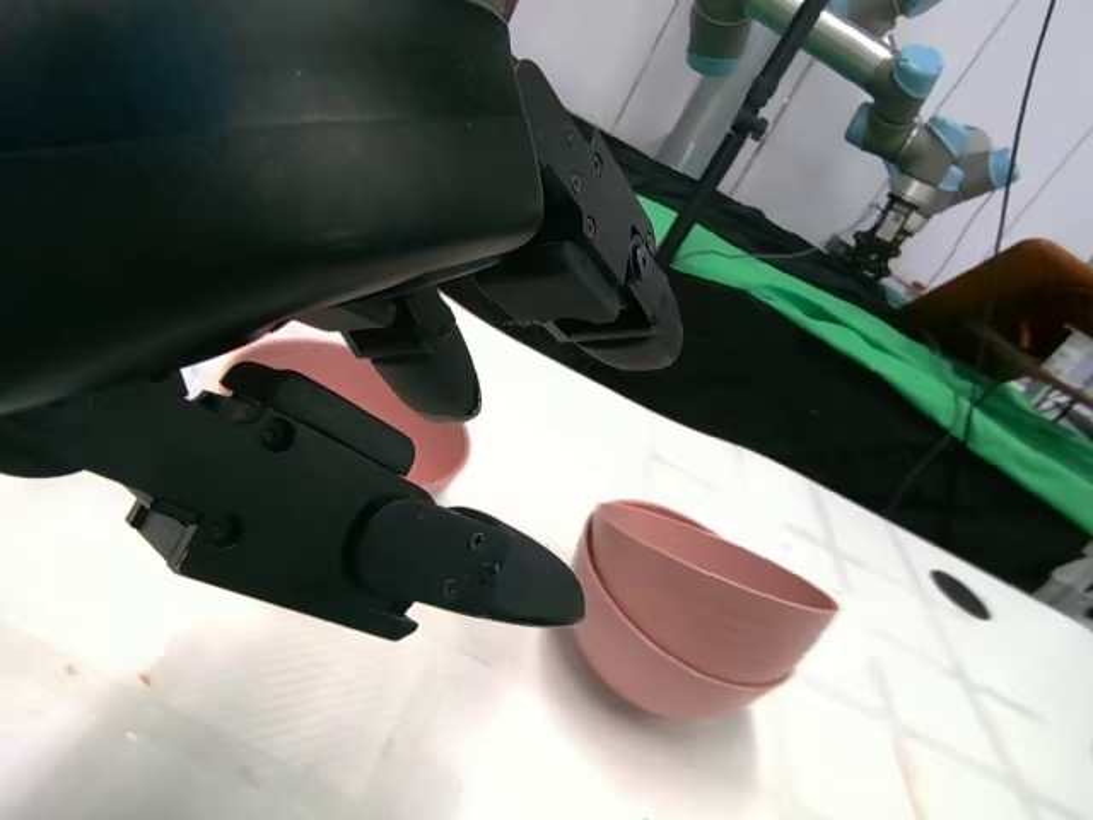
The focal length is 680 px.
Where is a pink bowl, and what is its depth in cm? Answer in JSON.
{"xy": [742, 619], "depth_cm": 26.8}
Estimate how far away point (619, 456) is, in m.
0.53
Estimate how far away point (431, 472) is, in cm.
33.0
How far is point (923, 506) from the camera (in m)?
0.93
